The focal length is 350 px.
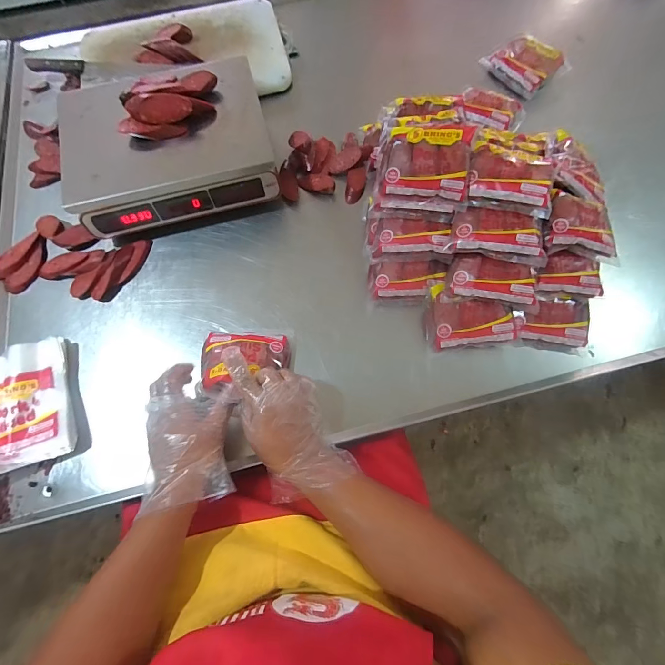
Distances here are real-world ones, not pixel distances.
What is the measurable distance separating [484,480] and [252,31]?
149.0 cm

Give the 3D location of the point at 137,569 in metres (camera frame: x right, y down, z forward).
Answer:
(-0.212, 0.258, 0.381)

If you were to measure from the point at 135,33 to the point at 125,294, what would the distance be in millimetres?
664

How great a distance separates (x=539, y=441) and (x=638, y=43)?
1.17 m

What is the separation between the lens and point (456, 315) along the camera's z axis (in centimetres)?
55.8

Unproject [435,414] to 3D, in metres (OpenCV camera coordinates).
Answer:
(0.163, 0.129, 0.552)

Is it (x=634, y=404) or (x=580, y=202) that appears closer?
(x=580, y=202)

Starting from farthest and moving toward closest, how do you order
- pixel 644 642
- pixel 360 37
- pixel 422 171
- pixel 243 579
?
pixel 644 642 → pixel 360 37 → pixel 422 171 → pixel 243 579

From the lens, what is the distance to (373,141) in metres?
0.68

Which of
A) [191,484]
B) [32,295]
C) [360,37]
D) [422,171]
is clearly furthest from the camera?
[360,37]

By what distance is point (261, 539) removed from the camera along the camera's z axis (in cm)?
46.0

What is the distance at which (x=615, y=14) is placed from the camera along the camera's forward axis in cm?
81.9

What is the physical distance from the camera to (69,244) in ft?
2.08

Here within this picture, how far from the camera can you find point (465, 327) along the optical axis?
558 mm

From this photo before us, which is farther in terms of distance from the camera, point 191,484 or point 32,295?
point 32,295

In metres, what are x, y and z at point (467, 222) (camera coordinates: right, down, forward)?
(0.207, -0.169, 0.538)

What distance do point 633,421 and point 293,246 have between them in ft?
4.79

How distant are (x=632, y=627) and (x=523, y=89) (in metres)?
1.64

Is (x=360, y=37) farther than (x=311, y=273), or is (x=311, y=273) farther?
(x=360, y=37)

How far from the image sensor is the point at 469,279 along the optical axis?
0.54 m

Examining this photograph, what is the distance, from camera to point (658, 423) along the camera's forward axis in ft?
4.28

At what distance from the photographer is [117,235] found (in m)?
0.64

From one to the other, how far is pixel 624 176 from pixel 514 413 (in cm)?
87.9
